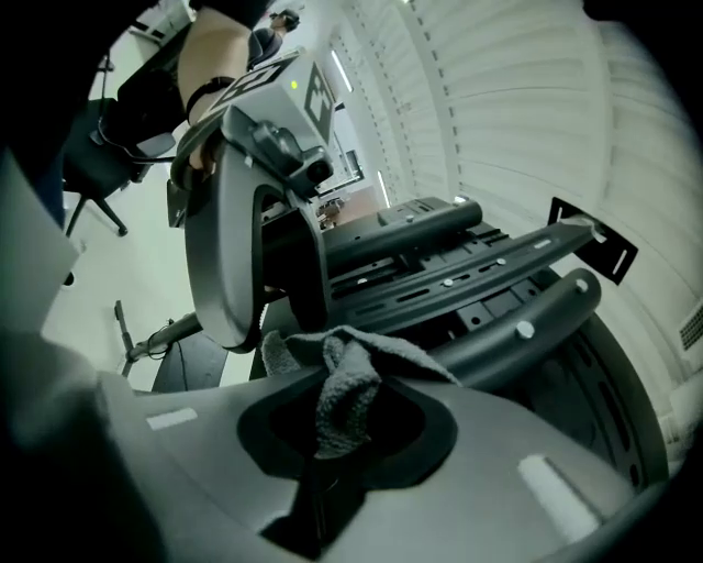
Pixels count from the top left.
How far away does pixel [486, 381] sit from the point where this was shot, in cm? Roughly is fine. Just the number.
8
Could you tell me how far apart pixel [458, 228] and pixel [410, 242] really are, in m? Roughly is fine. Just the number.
0.09
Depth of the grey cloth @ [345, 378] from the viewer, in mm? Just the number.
71
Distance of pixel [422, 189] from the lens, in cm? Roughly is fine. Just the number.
304
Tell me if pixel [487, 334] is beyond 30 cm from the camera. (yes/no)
no
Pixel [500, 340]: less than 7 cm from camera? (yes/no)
no
